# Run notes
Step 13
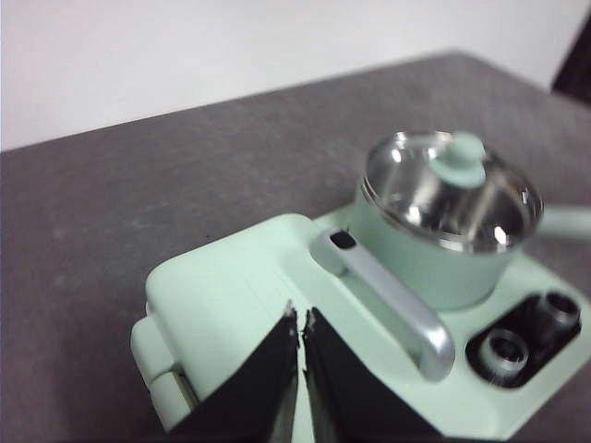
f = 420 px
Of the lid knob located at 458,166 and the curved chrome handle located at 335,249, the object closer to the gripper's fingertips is the curved chrome handle.
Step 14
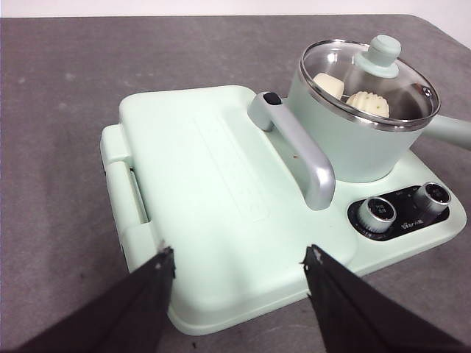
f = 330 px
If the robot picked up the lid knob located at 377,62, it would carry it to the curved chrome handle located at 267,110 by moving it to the left in the frame.
